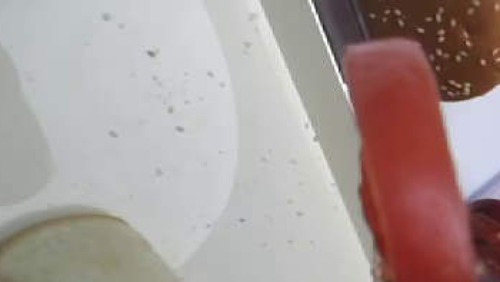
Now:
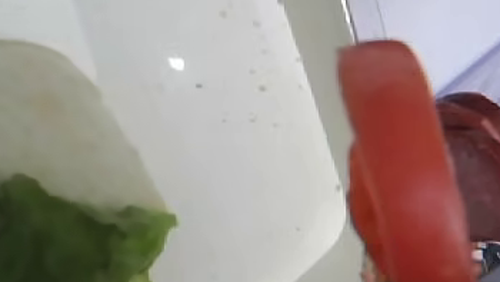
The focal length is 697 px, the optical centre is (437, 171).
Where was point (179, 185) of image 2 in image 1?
out of view
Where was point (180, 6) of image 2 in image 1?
[225, 159]
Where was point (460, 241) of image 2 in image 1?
moved
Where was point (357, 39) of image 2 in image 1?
hidden
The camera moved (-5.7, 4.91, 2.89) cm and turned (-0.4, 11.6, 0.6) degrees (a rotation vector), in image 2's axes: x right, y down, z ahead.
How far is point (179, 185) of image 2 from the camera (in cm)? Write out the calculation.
Match in image 1: out of view, so can't triangulate
Depth by eye: about 24.3 cm
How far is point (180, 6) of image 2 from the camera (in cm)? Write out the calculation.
Match in image 1: (225, 159)
Lens distortion: small
Without the rotation = (225, 159) rotated by (0.4, -11.6, -0.6) degrees = (58, 156)
Parallax in y = 156 - 6 = 150 px
Pixels from centre = 156 - 171 = -15 px
Depth = (focal length * move down - pixels from centre * move ahead) / parallax = (697 * 4.91 - (-15) * 2.89) / 150 = (3422.27 - (-43.35)) / 150 = 3465.62 / 150 = 23.1 cm
